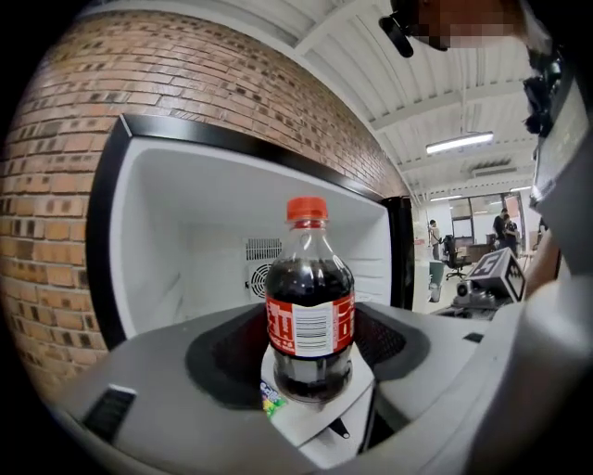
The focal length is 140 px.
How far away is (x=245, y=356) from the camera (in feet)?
0.231

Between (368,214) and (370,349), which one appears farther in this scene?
(368,214)

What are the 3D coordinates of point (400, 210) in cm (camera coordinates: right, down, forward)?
(20.8, -5.8, 27.0)

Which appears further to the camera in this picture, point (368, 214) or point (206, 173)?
point (368, 214)

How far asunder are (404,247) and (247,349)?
1.046ft

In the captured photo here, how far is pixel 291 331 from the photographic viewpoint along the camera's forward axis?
82 mm

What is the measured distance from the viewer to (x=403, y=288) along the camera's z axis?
10.19 inches

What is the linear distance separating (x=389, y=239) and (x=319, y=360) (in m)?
0.288

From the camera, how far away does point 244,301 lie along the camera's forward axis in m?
0.242

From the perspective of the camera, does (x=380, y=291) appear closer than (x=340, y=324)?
No

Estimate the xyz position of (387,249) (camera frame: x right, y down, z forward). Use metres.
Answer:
(0.186, 0.028, 0.290)

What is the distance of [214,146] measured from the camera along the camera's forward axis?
0.299 ft

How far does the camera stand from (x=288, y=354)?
0.081 m

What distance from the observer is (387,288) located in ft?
0.931

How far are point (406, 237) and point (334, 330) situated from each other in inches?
10.84

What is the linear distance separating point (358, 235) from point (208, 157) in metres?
0.338

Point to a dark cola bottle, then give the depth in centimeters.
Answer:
(310, 312), 8.1 centimeters

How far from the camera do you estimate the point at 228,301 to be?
222mm
